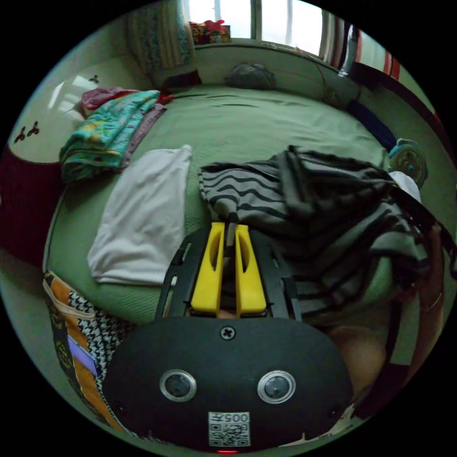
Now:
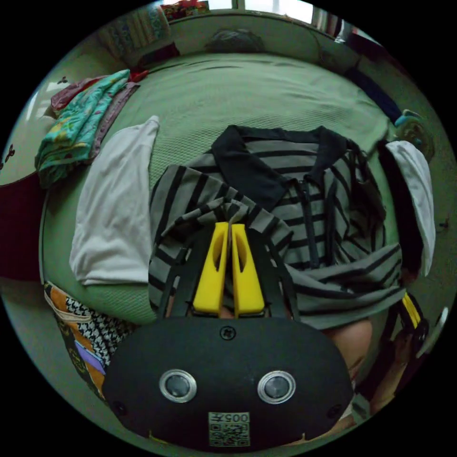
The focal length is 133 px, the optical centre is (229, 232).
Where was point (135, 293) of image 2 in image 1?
[155, 294]
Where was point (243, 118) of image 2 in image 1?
[261, 159]
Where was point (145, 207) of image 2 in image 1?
[181, 221]
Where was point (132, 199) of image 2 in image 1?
[168, 213]
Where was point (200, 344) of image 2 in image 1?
on the gripper
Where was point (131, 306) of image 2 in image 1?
[149, 308]
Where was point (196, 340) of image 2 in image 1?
on the gripper
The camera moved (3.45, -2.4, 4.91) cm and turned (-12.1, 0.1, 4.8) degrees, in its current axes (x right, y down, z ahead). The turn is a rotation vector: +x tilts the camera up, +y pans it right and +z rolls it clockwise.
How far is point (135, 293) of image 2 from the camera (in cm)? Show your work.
In image 1: (155, 294)
Lens distortion: too large to triangulate
Depth by eye ≈ 18.0 cm
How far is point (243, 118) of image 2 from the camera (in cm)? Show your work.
In image 1: (261, 159)
Lens distortion: too large to triangulate
Depth by eye ≈ 20.0 cm
